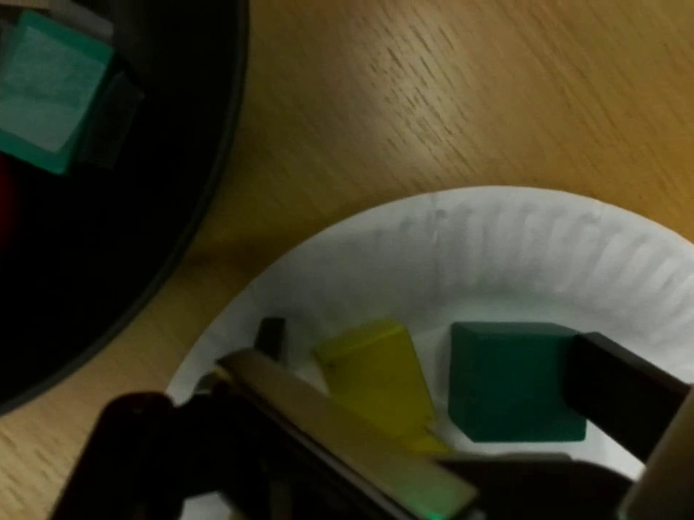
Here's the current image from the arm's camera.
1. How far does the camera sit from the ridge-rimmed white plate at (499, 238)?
around 16.9 centimeters
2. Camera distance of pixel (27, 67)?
around 12.8 centimeters
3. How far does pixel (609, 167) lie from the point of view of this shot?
around 18.0 centimeters
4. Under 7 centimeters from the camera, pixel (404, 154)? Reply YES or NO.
NO
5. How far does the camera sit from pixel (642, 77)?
around 18.0 centimeters
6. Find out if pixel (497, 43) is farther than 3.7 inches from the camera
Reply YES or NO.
YES
